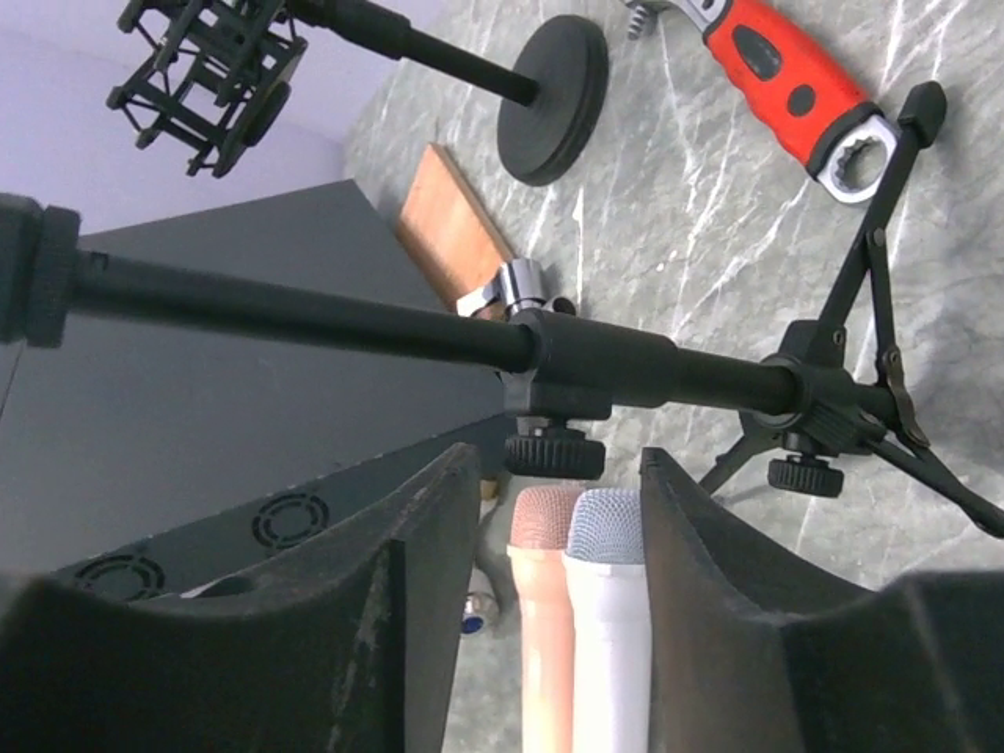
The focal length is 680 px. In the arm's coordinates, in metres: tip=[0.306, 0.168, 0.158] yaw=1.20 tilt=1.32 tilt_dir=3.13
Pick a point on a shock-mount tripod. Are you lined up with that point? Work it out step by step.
Shock-mount tripod: at (0, 275)
Where the gripper would land if it went straight down: (557, 458)
Gap right in the picture ≈ 0.013 m (measured in the arm's xy plane; from this camera angle, the point appears left of the landing spot)
Gap up in the picture ≈ 0.015 m
Picture right, in the arm's axes = (cos(yaw), sin(yaw)) = (cos(1.20), sin(1.20)) = (0.362, 0.932)
Picture up, in the arm's axes = (-sin(yaw), cos(yaw)) = (-0.932, 0.362)
Move = gap right × picture right + gap up × picture up = 0.013 × (0.362, 0.932) + 0.015 × (-0.932, 0.362) = (-0.009, 0.018) m
Target = tip + move = (0.306, 0.168) + (-0.009, 0.018) = (0.297, 0.186) m
Length of the move = √((-0.009)² + 0.018²) = 0.02012 m
Lined up (within 0.02 m)? 0.02012 ≥ 0.02, so no
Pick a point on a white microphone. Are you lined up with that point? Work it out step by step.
White microphone: at (606, 542)
Where the gripper would land if it went straight down: (557, 458)
Gap right in the picture ≈ -0.116 m (measured in the arm's xy plane; from this camera angle, the point appears right of the landing spot)
Gap up in the picture ≈ -0.014 m
Picture right, in the arm's axes = (cos(yaw), sin(yaw)) = (cos(1.20), sin(1.20)) = (0.362, 0.932)
Picture up, in the arm's axes = (-sin(yaw), cos(yaw)) = (-0.932, 0.362)
Move = gap right × picture right + gap up × picture up = -0.116 × (0.362, 0.932) + (-0.014) × (-0.932, 0.362) = (-0.029, -0.113) m
Target = tip + move = (0.306, 0.168) + (-0.029, -0.113) = (0.277, 0.055) m
Length of the move = √((-0.029)² + (-0.113)²) = 0.117 m
Lined up (within 0.02 m)? 0.117 ≥ 0.02, so no
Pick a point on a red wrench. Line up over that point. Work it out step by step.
Red wrench: at (808, 101)
Where the gripper would land if it went straight down: (557, 458)
Gap right in the picture ≈ -0.012 m (measured in the arm's xy plane; from this camera angle, the point appears right of the landing spot)
Gap up in the picture ≈ 0.155 m
Picture right, in the arm's axes = (cos(yaw), sin(yaw)) = (cos(1.20), sin(1.20)) = (0.362, 0.932)
Picture up, in the arm's axes = (-sin(yaw), cos(yaw)) = (-0.932, 0.362)
Move = gap right × picture right + gap up × picture up = -0.012 × (0.362, 0.932) + 0.155 × (-0.932, 0.362) = (-0.149, 0.045) m
Target = tip + move = (0.306, 0.168) + (-0.149, 0.045) = (0.157, 0.213) m
Length of the move = √((-0.149)² + 0.045²) = 0.156 m
Lined up already (within 0.02 m)? 0.156 ≥ 0.02, so no
